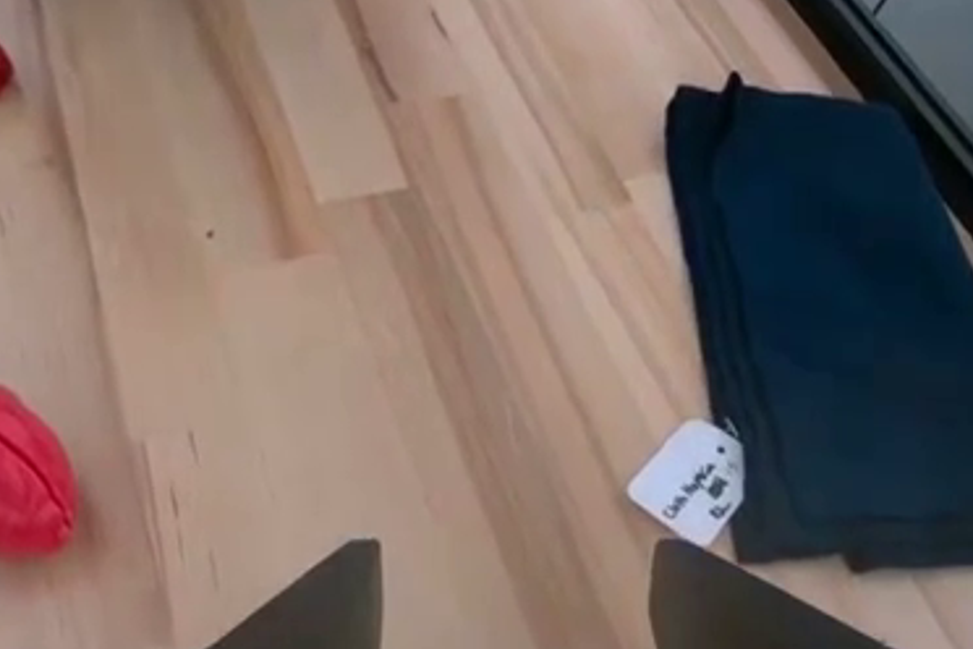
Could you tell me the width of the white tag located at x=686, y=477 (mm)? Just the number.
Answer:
36
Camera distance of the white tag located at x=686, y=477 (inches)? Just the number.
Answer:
12.4
